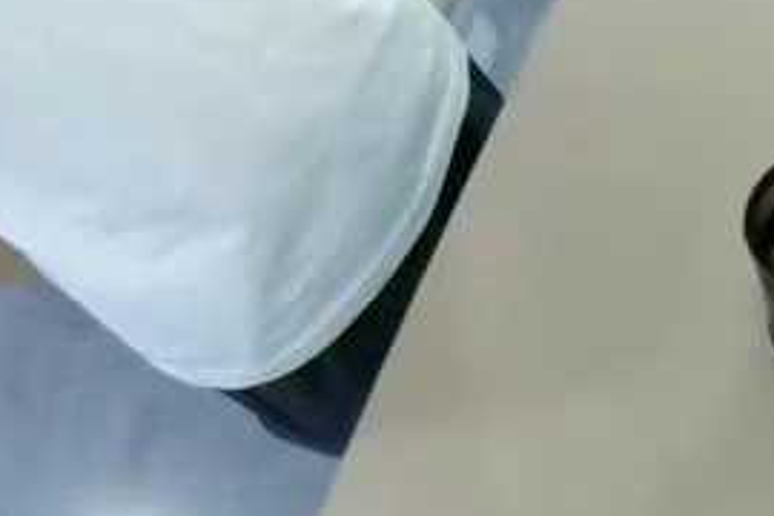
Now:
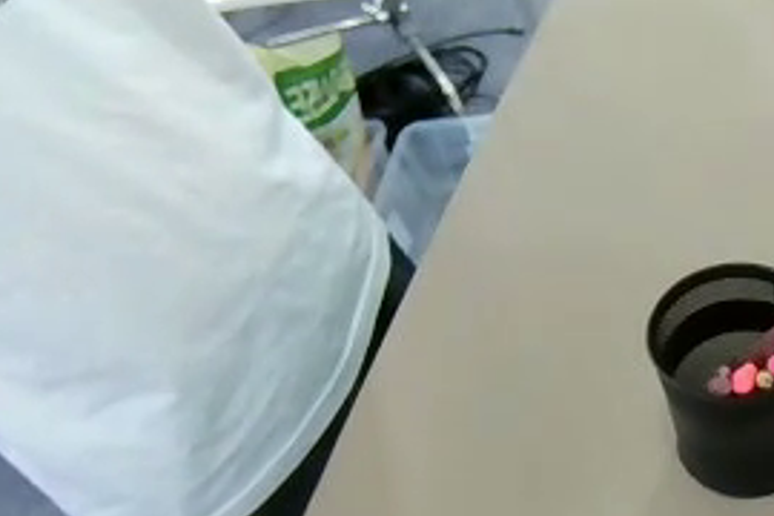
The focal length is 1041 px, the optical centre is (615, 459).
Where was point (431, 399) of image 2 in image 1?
[511, 253]
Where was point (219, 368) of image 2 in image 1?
[290, 209]
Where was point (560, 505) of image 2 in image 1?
[642, 376]
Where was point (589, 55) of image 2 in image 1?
out of view
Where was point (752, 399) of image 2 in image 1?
out of view
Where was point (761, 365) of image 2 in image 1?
out of view
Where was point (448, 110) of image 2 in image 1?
out of view
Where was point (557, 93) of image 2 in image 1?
out of view
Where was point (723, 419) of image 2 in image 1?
out of view
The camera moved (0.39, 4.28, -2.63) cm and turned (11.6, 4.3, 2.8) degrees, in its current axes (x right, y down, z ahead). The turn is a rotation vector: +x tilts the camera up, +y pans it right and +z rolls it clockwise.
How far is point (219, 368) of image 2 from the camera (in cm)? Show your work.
In image 1: (290, 209)
Lens distortion: too large to triangulate
Depth by eye ≈ 69.7 cm
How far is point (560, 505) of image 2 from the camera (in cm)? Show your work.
In image 1: (642, 376)
Lens distortion: small
Without the rotation = (642, 376) rotated by (-11.6, -4.3, -2.8) degrees = (565, 588)
Disparity in y = 588 − 505 = 83 px
Pixels from centre = 588 − 459 = 129 px
Depth = (focal length × move down − pixels from centre × move ahead) ÷ disparity = (1041 × 4.28 − 129 × (-2.63)) ÷ 83 = (4455.48 − (-339.27)) ÷ 83 = 4794.75 ÷ 83 = 57.8 cm
